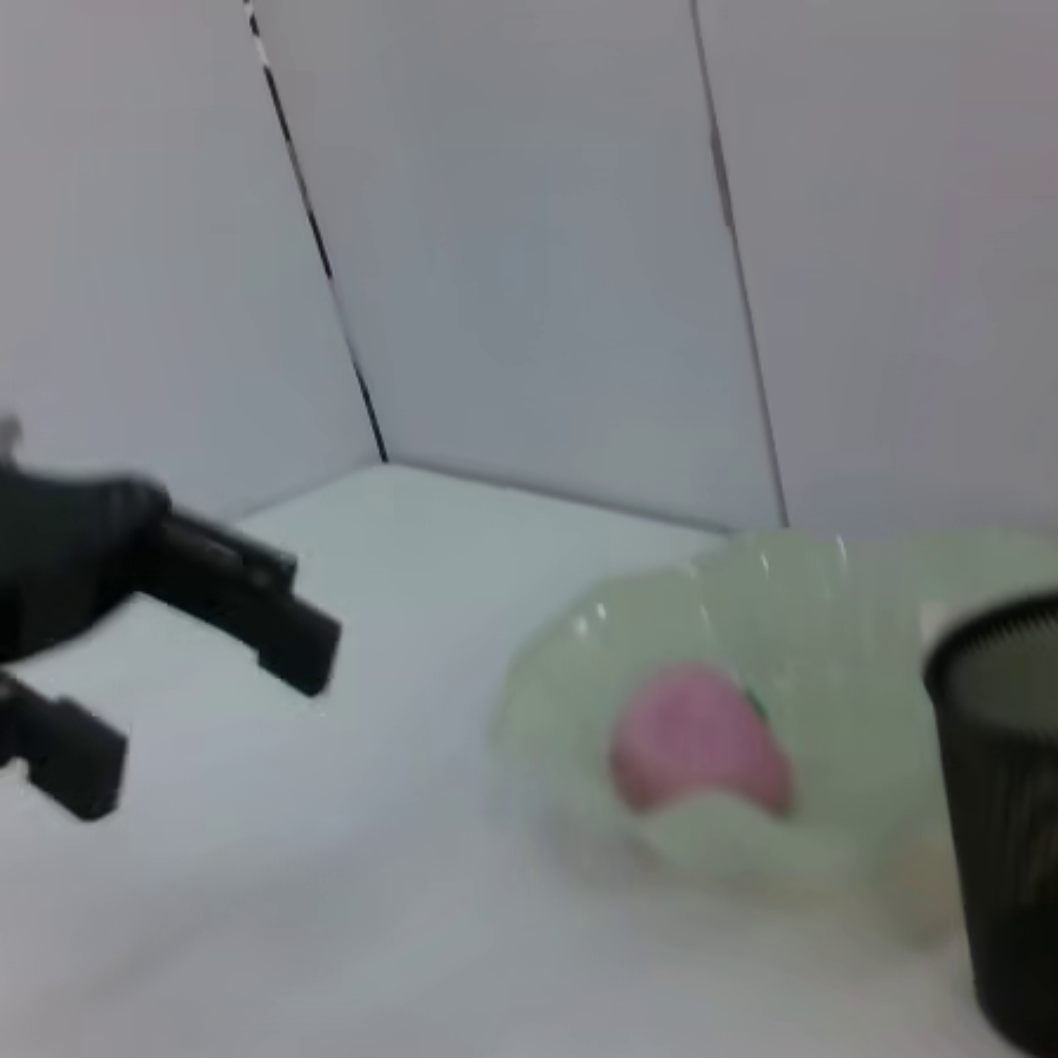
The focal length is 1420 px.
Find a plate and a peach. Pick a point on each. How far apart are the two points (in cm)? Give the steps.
Plate: at (554, 684), depth ≈ 52.7 cm
Peach: at (696, 738), depth ≈ 47.6 cm
Offset across the image ≈ 4.8 cm
Depth offset = 52.7 - 47.6 = 5.1 cm
Distance = sqrt(offset across the image^2 + depth offset^2) = sqrt(4.8^2 + 5.1^2) = 7.0 cm
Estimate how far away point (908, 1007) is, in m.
0.40
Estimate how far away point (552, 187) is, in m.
0.75
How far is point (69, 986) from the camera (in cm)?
51.0
